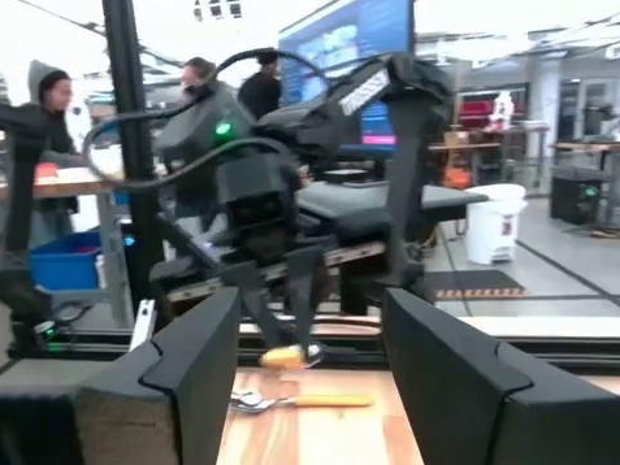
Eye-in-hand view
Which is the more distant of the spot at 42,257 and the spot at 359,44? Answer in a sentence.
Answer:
The spot at 42,257 sits farther back.
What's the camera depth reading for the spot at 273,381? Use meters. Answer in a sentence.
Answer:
The depth is 0.591 metres.
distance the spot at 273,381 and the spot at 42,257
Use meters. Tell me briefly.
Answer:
Around 2.114 metres, point to point.
